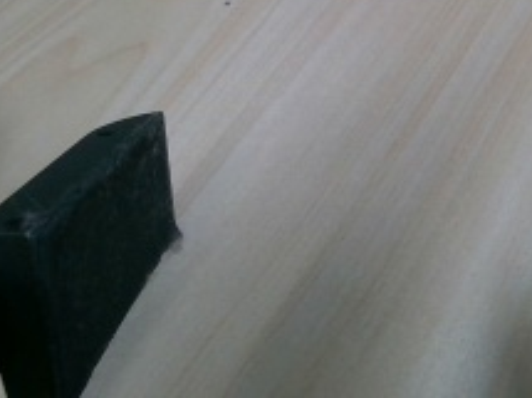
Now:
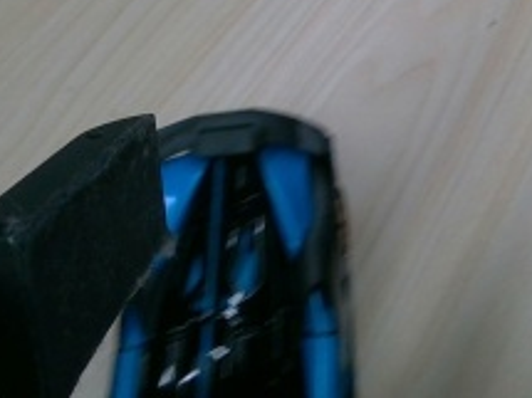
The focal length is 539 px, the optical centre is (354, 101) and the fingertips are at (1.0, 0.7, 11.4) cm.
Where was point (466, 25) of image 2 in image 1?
[197, 5]
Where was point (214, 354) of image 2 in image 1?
out of view
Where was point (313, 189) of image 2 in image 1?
out of view
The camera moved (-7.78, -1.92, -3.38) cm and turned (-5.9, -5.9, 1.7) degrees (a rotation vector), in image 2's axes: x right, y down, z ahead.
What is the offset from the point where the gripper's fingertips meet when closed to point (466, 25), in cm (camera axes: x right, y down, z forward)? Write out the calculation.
Same point in image 1: (197, 5)
Lens distortion: small
Without the rotation = (197, 5) rotated by (5.9, 5.9, -1.7) degrees = (249, -47)
Shift in x = 249 − 466 = -217 px
Pixels from centre = 249 − 354 = -105 px
Depth = (focal length × move right − pixels from centre × move ahead) ÷ shift = (539 × (-7.78) − (-105) × (-3.38)) ÷ (-217) = (-4193.42 − 354.9) ÷ (-217) = -4548.32 ÷ (-217) = 21.0 cm
Right of the camera = (x − centre x) × depth ÷ focal length = (466 − 354) × 21.0 ÷ 539 = 4.4 cm
Down from the camera = (y − centre y) × depth ÷ focal length = (25 − 101) × 21.0 ÷ 539 = -3.0 cm
Offset = (right, down, depth) − fingertips = (4.4, -3.0, 21.0) − (1.0, 0.7, 11.4) = (3.4, -3.7, 9.6) cm
Is that point where the fingertips would close? no
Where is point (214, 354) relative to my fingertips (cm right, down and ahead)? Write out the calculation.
Same point in image 1: out of view, so can't triangulate
Depth by eye ≈ 13.3 cm
Right of the camera = (x − centre x) × depth ÷ focal length = (214 − 354) × 13.3 ÷ 539 = -3.5 cm
Down from the camera = (y − centre y) × depth ÷ focal length = (354 − 101) × 13.3 ÷ 539 = 6.2 cm
Offset = (right, down, depth) − fingertips = (-3.5, 6.2, 13.3) − (1.0, 0.7, 11.4) = (-4.5, 5.5, 1.9) cm
Is that point where the fingertips would close? no
